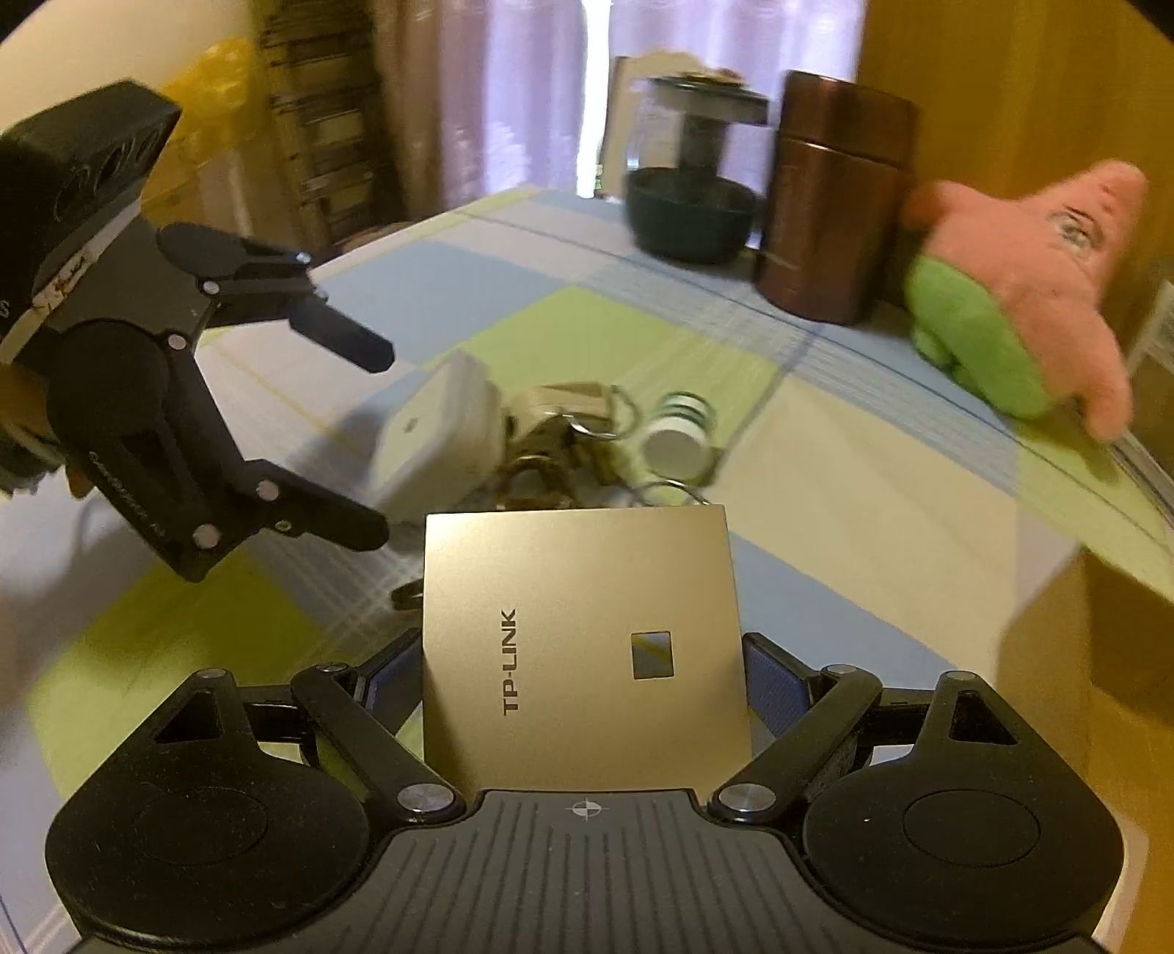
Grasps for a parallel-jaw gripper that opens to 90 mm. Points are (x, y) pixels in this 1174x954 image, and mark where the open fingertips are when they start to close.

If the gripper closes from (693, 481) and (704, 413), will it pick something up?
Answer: Yes

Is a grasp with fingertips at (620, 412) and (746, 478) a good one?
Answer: Yes

